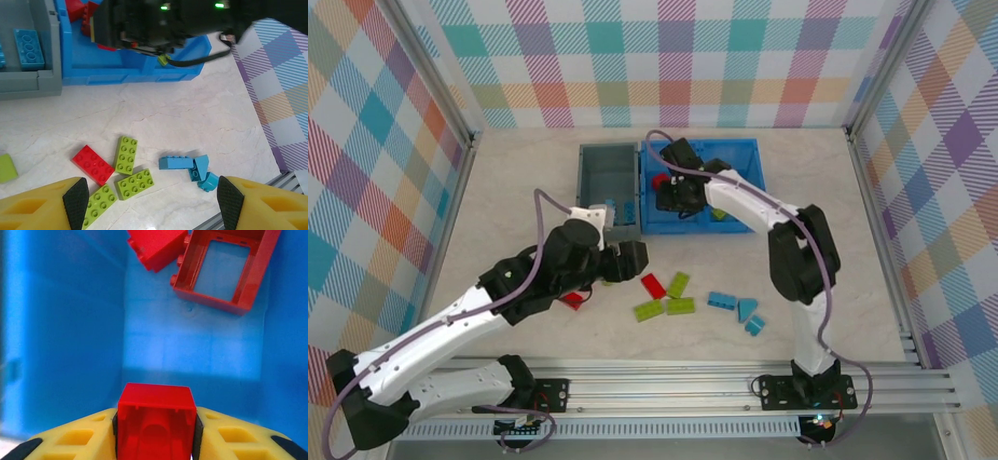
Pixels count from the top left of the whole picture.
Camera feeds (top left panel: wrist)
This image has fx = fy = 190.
Tell me the along-axis distance from the gripper's tips to the flat red brick at 93,164.
A: 5 cm
B: 2 cm
C: 17 cm
D: 9 cm
C
Is the small grey plastic bin at 29,84 inside 10 cm of the manipulator's finger tips?
A: No
B: Yes
A
The light blue brick at 29,48: left or right of the hand?
A: left
B: right
A
To aim at the light blue brick at 29,48, must I shift up or down in what my camera sees?
A: down
B: up
B
How much reach is still needed along the approach axis to get level with the light blue brick at 29,48?
A: 25 cm
B: 53 cm
C: 12 cm
A
